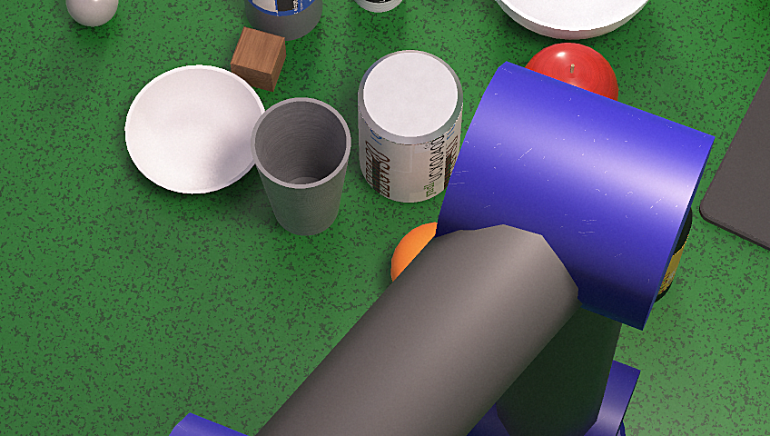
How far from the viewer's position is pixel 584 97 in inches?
36.51

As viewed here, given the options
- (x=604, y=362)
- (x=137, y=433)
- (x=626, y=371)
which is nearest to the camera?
(x=604, y=362)

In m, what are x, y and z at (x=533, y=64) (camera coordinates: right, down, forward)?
(0.109, -0.112, 1.557)

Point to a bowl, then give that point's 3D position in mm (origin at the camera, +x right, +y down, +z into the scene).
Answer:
(193, 129), at (-143, -66, 1594)

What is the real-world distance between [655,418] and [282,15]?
40.6 cm

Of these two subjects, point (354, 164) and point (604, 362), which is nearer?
point (604, 362)

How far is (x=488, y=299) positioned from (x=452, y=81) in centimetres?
60.2

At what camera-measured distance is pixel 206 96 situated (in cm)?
160.3

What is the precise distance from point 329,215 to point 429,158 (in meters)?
0.090

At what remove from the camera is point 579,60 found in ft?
5.073

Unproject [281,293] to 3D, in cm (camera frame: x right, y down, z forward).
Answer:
(-7.6, 5.5, 154.7)

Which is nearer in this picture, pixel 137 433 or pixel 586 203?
pixel 586 203

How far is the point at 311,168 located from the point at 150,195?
122 mm

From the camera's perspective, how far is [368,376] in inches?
35.54

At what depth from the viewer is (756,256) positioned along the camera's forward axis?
155.9 cm

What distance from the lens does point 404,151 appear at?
4.880 ft

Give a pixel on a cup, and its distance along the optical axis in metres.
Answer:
(302,157), 1.554 metres

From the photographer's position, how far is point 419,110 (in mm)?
1483

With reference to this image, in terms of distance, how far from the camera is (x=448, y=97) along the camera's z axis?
148.7cm
